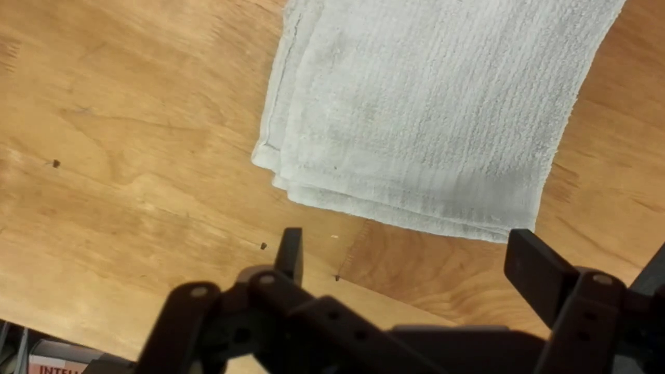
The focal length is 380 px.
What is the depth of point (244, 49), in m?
0.255
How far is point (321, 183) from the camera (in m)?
0.270
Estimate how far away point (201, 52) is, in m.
0.255
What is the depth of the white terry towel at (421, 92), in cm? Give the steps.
Physical size ≈ 20.6 cm
Edges: (275, 59), (564, 125)
Size in the image = √((564 − 275)² + (125 − 59)²) = 296 px
Distance = focal length × physical size ÷ size in the image = 380 × 20.6 ÷ 296 = 26.4 cm
